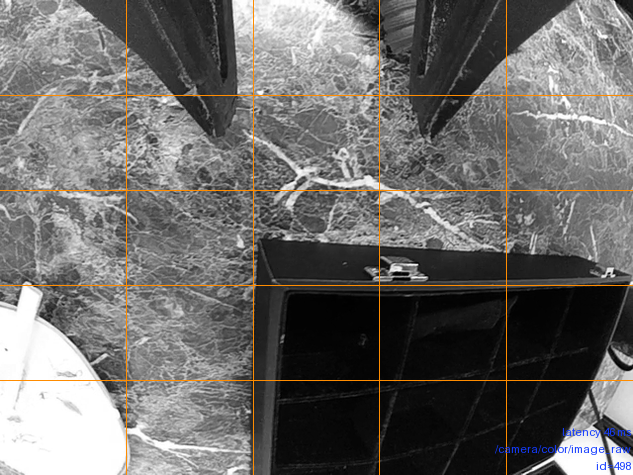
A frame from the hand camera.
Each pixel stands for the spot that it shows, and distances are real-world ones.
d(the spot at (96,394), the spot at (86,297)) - 9.0 cm
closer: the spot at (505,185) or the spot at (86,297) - The spot at (86,297)
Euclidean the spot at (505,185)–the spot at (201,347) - 31.3 cm
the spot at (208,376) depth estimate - 27.8 cm
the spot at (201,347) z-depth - 26.4 cm
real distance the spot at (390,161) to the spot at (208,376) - 24.2 cm
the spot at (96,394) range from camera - 22.6 cm
